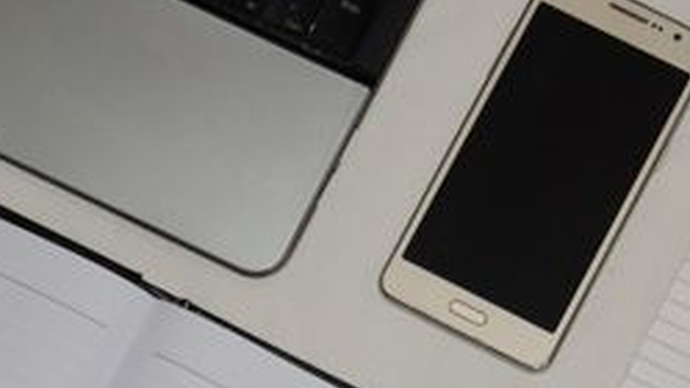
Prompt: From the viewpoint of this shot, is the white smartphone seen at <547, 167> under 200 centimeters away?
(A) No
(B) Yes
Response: (B)

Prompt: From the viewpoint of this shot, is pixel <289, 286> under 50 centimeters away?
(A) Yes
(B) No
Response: (B)

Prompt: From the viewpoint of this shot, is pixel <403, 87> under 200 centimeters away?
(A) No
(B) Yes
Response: (B)

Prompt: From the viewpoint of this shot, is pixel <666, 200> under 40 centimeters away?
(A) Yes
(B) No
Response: (B)

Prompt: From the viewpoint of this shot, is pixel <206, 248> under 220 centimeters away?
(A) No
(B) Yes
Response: (B)

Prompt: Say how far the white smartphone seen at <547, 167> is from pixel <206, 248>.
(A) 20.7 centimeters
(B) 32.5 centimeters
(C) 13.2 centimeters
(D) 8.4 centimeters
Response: (C)

